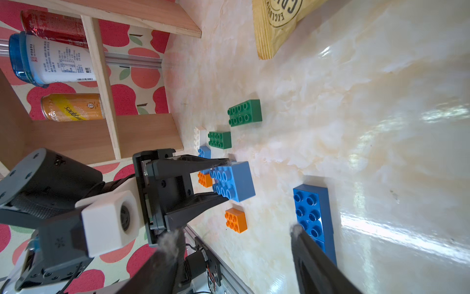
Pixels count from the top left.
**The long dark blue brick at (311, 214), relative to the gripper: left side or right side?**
right

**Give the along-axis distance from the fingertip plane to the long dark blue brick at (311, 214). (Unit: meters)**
0.061 meters

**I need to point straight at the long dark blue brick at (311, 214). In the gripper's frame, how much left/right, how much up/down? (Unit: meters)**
0.078 meters to the right and 0.052 meters down

